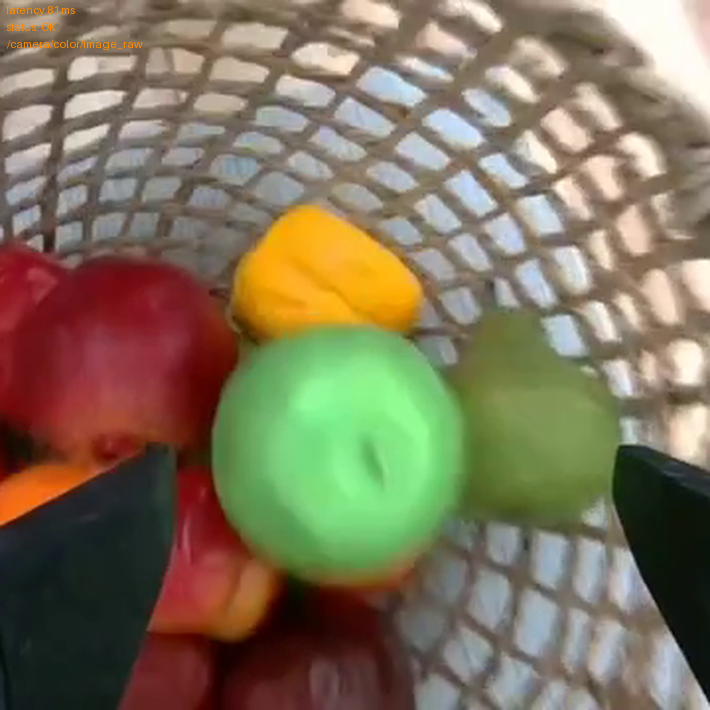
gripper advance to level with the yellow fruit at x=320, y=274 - 14.3 cm
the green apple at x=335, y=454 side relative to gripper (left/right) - Left
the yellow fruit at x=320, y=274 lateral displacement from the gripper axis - Left by 2.1 cm
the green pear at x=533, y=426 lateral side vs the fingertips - Right
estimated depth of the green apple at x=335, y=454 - 18.0 cm
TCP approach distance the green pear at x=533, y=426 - 8.9 cm
